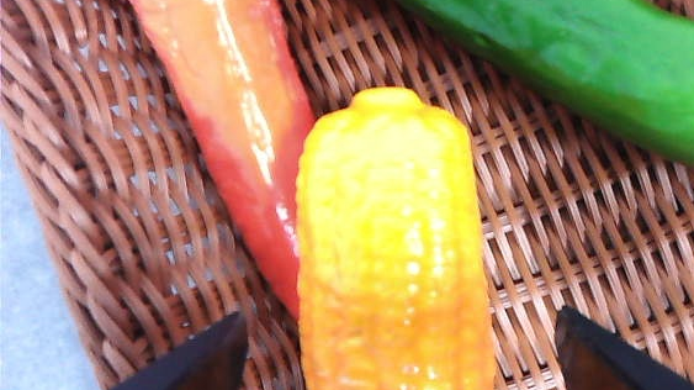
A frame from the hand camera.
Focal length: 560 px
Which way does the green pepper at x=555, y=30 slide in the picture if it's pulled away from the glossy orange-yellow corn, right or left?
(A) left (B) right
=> B
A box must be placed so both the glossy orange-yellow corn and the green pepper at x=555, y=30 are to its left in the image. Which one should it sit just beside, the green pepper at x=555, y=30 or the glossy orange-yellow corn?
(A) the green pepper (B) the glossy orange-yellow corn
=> A
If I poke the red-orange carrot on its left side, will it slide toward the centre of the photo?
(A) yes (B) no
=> A
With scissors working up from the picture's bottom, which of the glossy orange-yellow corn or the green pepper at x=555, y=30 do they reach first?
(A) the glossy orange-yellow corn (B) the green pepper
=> A
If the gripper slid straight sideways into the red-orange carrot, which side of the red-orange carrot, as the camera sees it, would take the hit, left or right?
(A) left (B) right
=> B
